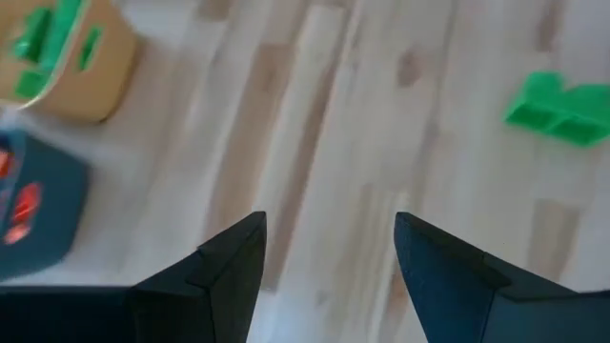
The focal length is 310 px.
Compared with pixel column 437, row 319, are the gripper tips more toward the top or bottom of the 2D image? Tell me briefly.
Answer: The gripper tips are closer to the top edge than pixel column 437, row 319.
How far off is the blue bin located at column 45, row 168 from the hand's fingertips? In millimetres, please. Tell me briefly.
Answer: approx 288 millimetres
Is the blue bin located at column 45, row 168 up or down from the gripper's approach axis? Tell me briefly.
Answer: It's down.
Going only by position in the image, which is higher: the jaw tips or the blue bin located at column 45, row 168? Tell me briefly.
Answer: In the image, the blue bin located at column 45, row 168 appears higher than the jaw tips.
